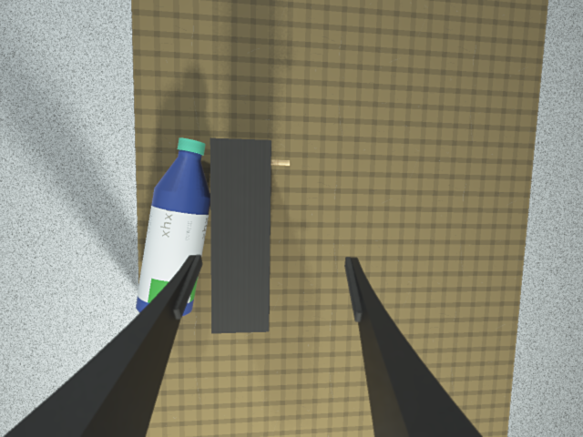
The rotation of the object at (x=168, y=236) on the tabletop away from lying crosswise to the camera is 79°.
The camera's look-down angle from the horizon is 82°.
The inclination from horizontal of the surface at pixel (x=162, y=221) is 19°.
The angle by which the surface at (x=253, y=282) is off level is 0°.
